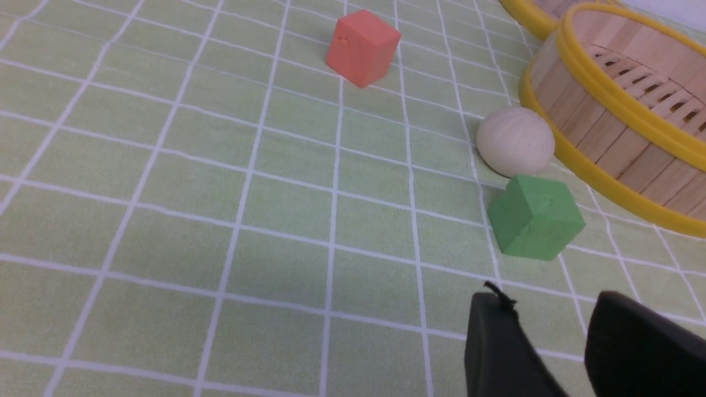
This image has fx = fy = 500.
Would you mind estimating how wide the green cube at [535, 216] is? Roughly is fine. 2 inches
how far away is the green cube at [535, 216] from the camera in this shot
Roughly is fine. 11 inches
